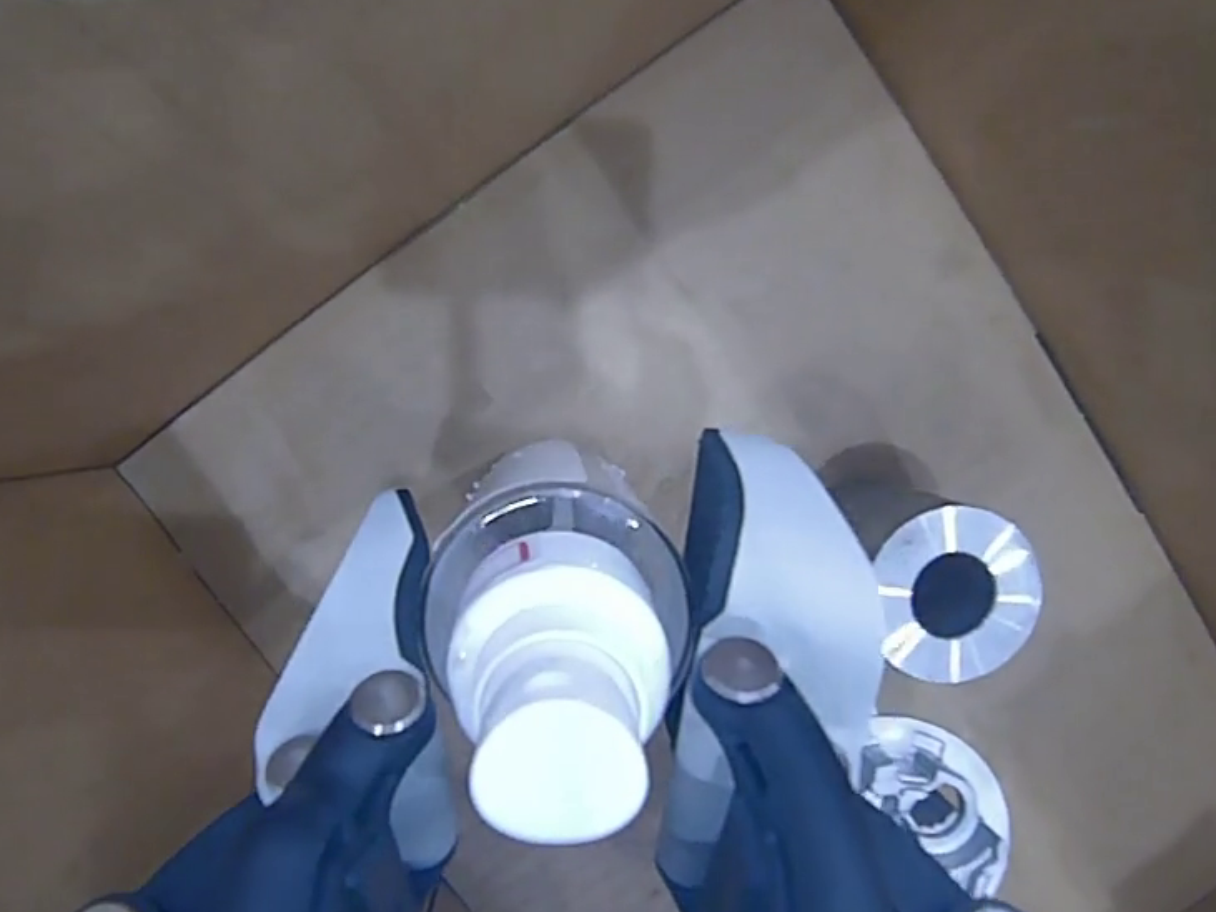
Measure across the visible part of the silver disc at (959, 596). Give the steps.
Real span ≈ 3.7 cm
Edge pixels: (951, 505), (968, 679)
Apparent span = √((968 − 951)² + (679 − 505)²) = 175 px
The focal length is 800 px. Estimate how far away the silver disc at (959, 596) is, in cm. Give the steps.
Depth = focal length × real span ÷ apparent span = 800 × 3.7 ÷ 175 = 16.9 cm
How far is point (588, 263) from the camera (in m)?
0.206
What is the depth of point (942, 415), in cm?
21.2
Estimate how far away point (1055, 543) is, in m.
0.216
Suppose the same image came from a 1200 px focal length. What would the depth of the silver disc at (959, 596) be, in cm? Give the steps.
Depth = focal length × real span ÷ apparent span = 1200 × 3.7 ÷ 175 = 25.4 cm
